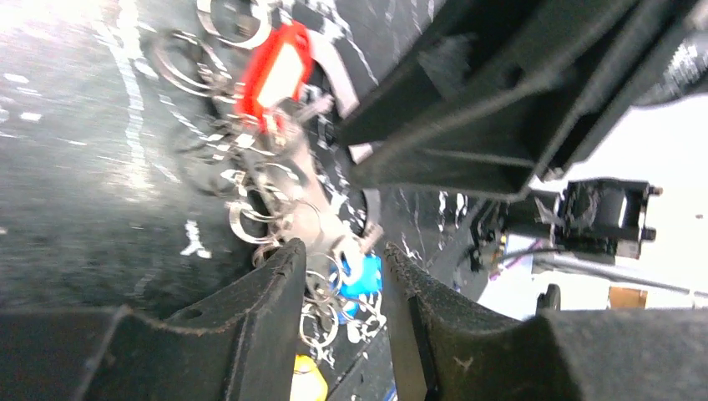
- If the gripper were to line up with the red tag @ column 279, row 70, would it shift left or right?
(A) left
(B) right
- A
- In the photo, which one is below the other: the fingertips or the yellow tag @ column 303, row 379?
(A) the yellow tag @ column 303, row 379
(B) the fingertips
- A
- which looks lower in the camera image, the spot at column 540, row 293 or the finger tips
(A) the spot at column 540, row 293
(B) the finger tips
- A
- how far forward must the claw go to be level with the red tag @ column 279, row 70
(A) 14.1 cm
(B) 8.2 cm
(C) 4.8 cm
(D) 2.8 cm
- C
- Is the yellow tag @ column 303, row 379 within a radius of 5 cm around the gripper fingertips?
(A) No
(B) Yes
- A
